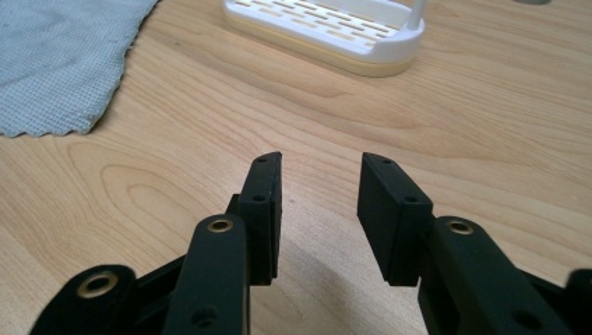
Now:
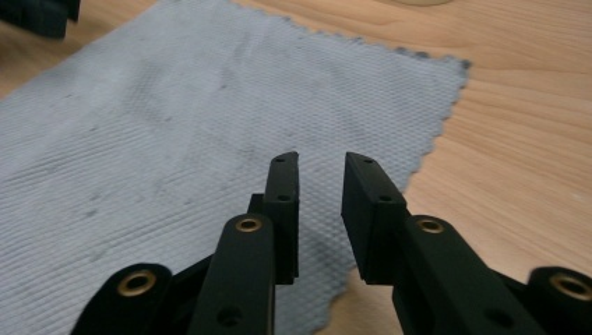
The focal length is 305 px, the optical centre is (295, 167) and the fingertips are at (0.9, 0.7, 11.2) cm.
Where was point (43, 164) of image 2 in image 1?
out of view
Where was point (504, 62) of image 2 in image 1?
[452, 148]
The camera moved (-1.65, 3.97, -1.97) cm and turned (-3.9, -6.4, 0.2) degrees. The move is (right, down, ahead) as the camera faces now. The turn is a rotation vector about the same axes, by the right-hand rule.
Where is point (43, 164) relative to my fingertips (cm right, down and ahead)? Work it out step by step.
In image 1: out of view, so can't triangulate
Depth by eye ≈ 16.4 cm
Right of the camera ≈ -13.7 cm
Down from the camera ≈ -0.2 cm
Offset = (right, down, depth) − fingertips = (-13.7, -0.2, 16.4) − (0.9, 0.7, 11.2) = (-14.6, -0.9, 5.2) cm
If I closed now, would that point be between the fingertips? no
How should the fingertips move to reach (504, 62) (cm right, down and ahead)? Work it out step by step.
In image 1: (452, 148)
Lens distortion: small
Without the rotation = (452, 148) rotated by (3.9, 6.4, -0.2) degrees = (499, 124)
Parallax in y = 124 − 62 = 62 px
Pixels from centre = 124 − 167 = -43 px
Depth = (focal length × move down − pixels from centre × move ahead) / parallax = (305 × 3.97 − (-43) × (-1.97)) / 62 = (1210.85 − 84.71) / 62 = 1126.14 / 62 = 18.2 cm
Right of the camera ≈ 12.6 cm
Down from the camera ≈ -6.4 cm
Offset = (right, down, depth) − fingertips = (12.6, -6.4, 18.2) − (0.9, 0.7, 11.2) = (11.7, -7.1, 7.0) cm
If I closed now, would that point be between the fingertips? no
